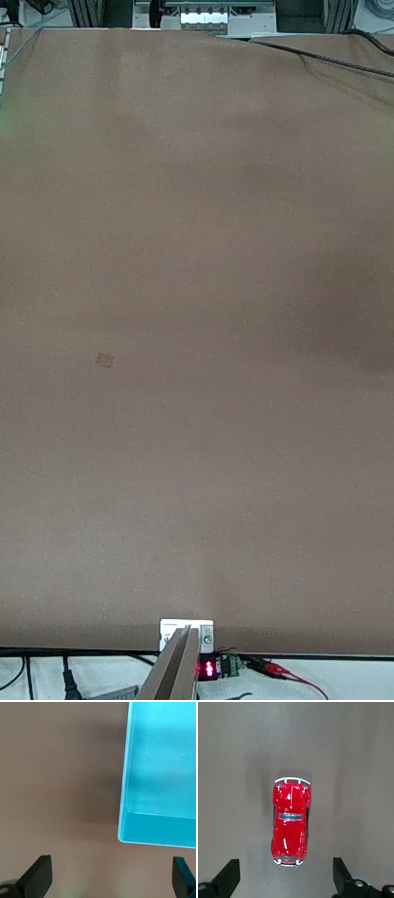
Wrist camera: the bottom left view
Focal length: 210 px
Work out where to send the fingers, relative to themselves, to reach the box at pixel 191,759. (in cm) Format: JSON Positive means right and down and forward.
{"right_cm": 14.7, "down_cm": -8.6, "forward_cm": 28.1}
